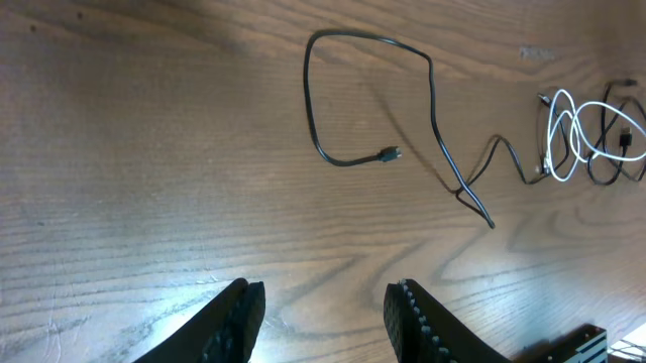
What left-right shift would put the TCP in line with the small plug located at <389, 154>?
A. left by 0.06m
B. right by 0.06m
B.

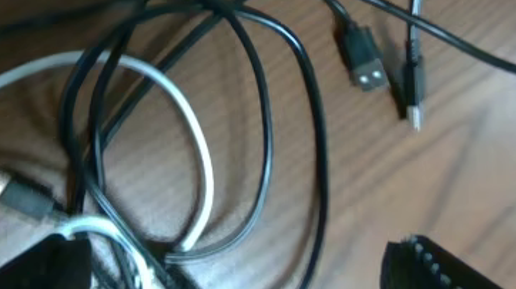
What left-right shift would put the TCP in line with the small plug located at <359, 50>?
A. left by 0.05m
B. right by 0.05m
B.

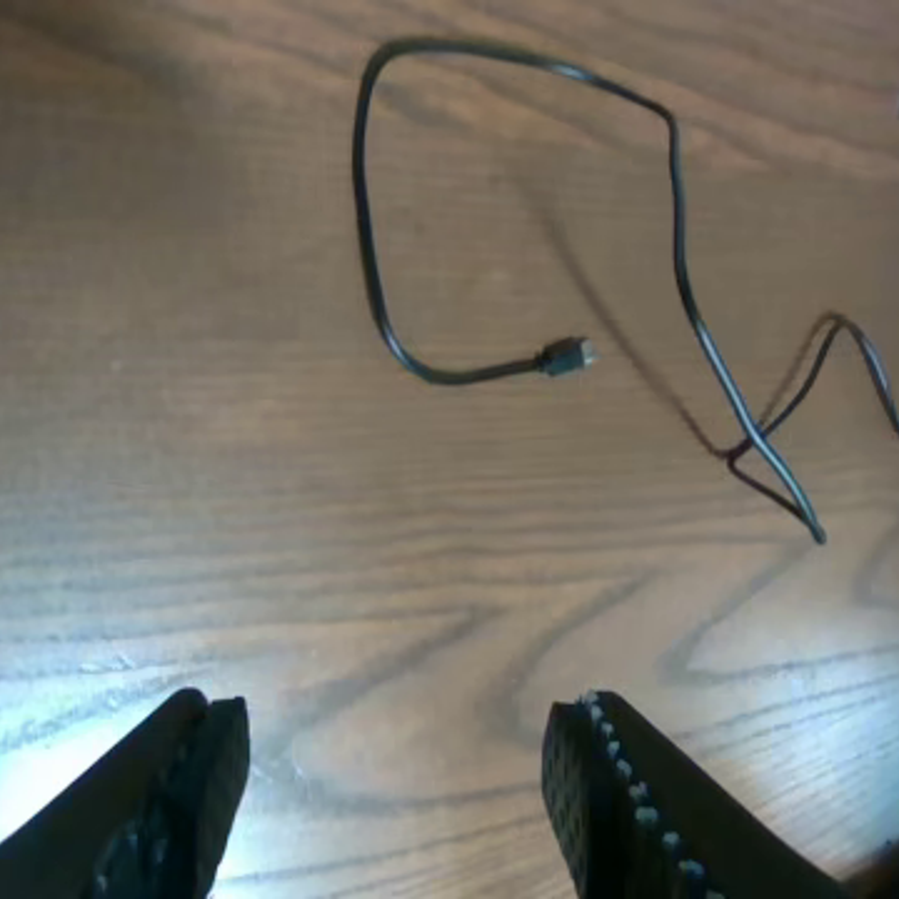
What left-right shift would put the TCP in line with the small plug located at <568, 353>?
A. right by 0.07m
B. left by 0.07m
A.

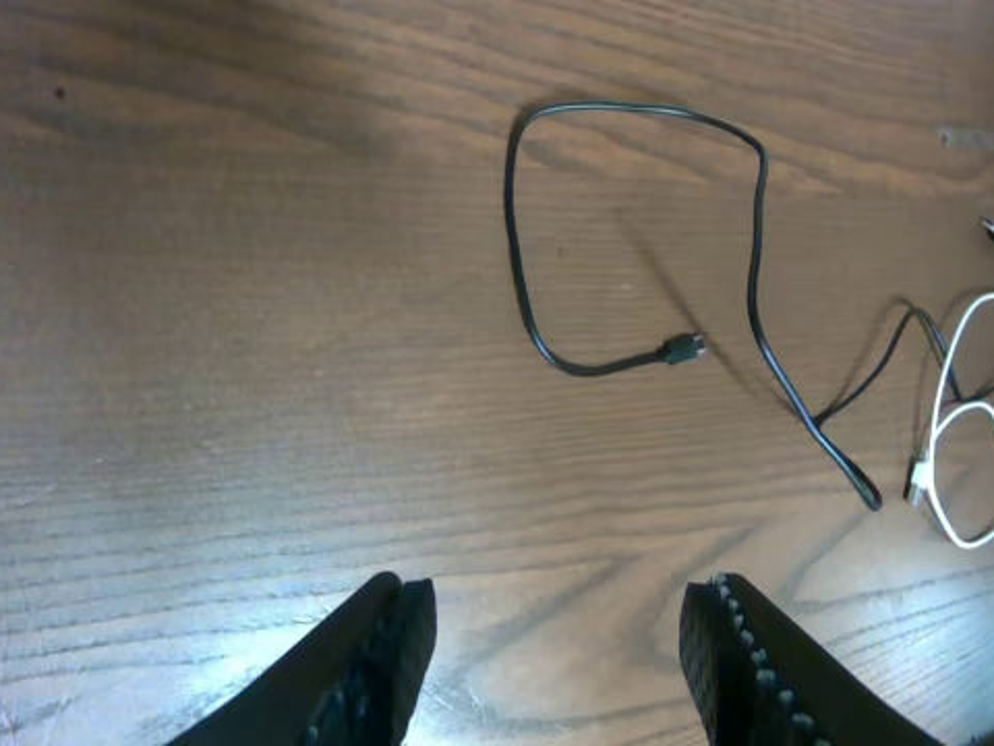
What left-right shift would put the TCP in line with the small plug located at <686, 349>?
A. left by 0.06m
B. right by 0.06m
B.

